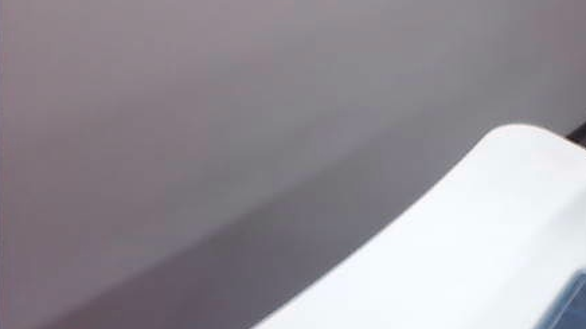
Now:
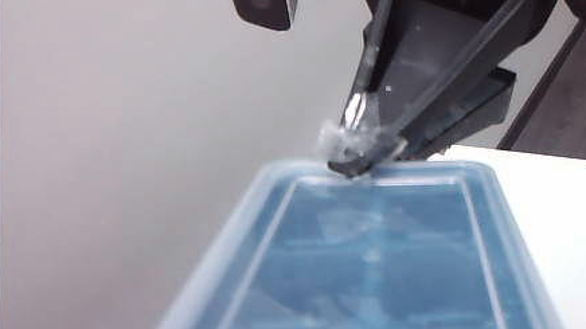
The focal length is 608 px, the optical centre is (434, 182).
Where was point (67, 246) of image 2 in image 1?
[162, 83]
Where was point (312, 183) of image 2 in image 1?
moved
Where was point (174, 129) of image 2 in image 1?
[288, 15]
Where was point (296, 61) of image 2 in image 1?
out of view
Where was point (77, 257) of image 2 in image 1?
[166, 96]
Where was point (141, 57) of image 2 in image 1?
out of view
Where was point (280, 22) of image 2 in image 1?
moved
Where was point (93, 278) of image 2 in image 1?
[171, 121]
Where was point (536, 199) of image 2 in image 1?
out of view
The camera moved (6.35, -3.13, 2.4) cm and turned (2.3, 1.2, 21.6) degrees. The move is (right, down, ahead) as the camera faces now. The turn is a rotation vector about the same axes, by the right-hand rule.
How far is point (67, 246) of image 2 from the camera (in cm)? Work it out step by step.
Same point in image 1: (162, 83)
Lens distortion: small
With the camera's turn undone = (162, 83) rotated by (-2.3, -1.2, -21.6) degrees = (134, 216)
Parallax in x = 134 - 67 = 67 px
Pixels from centre = 134 - 434 = -300 px
Depth = (focal length · move right - pixels from centre · move ahead) / parallax = (608 · 6.35 - (-300) · 2.4) / 67 = (3860.8 - (-720)) / 67 = 4580.8 / 67 = 68.4 cm
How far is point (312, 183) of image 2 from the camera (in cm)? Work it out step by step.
Same point in image 1: it moved, so can't triangulate
Depth by eye ≈ 16.5 cm
